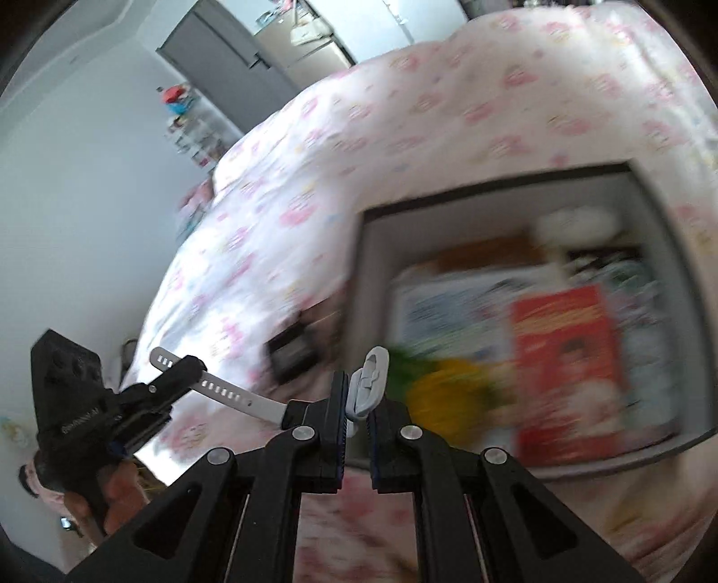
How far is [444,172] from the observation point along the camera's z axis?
36.1cm

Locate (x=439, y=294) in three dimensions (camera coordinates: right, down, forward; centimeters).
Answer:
(8.3, -1.0, 26.3)

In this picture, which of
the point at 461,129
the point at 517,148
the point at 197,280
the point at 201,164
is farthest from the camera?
the point at 201,164

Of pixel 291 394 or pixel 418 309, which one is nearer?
pixel 418 309

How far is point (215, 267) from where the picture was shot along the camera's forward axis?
611 millimetres

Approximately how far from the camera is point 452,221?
260 millimetres

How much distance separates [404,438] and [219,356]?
46.2 centimetres

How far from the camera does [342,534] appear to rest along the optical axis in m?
0.192

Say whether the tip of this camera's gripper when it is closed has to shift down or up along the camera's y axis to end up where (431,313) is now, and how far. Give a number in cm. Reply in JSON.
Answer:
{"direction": "up", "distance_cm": 2.8}

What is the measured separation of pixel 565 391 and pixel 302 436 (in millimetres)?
193

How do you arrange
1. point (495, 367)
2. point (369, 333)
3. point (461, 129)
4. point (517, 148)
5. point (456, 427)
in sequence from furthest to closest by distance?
1. point (461, 129)
2. point (517, 148)
3. point (369, 333)
4. point (495, 367)
5. point (456, 427)

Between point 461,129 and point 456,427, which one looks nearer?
point 456,427

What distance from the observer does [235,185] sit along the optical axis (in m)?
0.739

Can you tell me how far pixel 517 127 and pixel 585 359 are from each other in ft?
1.325

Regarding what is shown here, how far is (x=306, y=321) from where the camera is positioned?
0.363 metres

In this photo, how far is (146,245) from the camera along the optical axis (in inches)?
66.89

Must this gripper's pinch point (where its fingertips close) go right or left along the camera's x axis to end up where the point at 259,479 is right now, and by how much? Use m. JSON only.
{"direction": "left", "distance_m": 0.024}

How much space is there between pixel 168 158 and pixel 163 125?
0.349m

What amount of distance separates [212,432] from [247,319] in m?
0.203

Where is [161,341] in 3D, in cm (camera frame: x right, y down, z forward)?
(-49.3, 9.4, 57.6)

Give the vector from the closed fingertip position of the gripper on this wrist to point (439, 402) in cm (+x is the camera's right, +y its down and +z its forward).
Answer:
(5.5, 2.9, 4.2)

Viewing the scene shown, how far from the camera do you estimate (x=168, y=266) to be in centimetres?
185.2

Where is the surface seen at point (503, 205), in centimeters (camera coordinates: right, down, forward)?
(14.3, -9.6, 22.6)

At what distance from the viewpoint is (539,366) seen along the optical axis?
0.178m

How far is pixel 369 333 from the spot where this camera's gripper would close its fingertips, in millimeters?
119

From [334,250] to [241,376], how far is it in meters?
0.246

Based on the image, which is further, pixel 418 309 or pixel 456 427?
pixel 418 309
